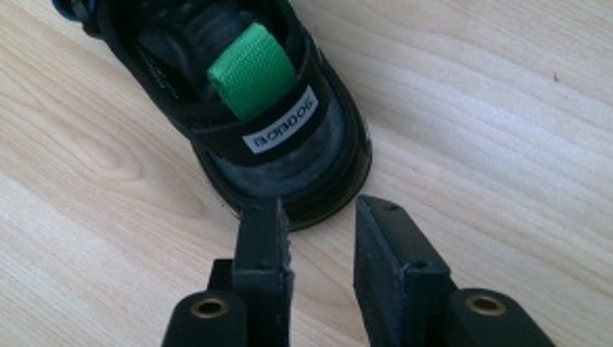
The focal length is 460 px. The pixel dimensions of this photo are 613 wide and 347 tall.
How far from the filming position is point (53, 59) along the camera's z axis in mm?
232

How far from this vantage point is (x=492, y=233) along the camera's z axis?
0.199 m

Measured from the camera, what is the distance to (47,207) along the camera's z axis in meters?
0.217

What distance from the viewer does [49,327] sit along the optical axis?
0.205 meters

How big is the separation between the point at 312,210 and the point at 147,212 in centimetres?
8.4

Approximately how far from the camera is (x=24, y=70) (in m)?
0.233

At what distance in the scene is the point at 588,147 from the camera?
203mm

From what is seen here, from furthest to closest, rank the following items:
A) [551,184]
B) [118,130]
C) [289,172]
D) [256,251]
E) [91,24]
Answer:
1. [118,130]
2. [551,184]
3. [289,172]
4. [91,24]
5. [256,251]

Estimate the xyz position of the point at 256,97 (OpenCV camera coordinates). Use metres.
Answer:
(-0.014, -0.020, 0.123)

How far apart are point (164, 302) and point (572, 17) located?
8.89 inches

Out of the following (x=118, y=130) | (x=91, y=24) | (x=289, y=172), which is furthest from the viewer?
(x=118, y=130)

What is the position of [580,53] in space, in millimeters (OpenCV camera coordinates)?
(121, -53, 211)

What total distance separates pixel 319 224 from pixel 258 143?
0.078 m

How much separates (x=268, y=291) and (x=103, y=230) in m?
0.166

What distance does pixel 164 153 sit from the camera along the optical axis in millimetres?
217

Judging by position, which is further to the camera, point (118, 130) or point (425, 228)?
point (118, 130)

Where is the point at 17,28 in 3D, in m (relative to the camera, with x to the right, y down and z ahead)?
(-0.154, -0.078, 0.238)

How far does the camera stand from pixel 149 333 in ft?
0.660

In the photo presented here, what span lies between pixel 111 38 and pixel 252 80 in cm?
6.3

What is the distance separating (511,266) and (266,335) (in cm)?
15.3

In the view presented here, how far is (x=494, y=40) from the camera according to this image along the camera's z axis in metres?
0.215

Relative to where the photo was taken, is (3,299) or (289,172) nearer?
(289,172)
